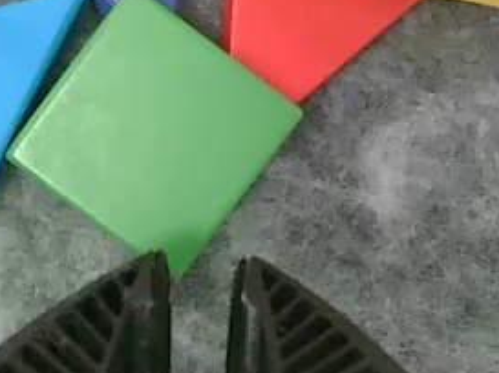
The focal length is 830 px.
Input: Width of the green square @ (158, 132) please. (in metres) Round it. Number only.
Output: 0.03
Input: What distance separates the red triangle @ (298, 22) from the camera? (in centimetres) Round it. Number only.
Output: 15
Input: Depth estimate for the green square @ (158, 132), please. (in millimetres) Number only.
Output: 133
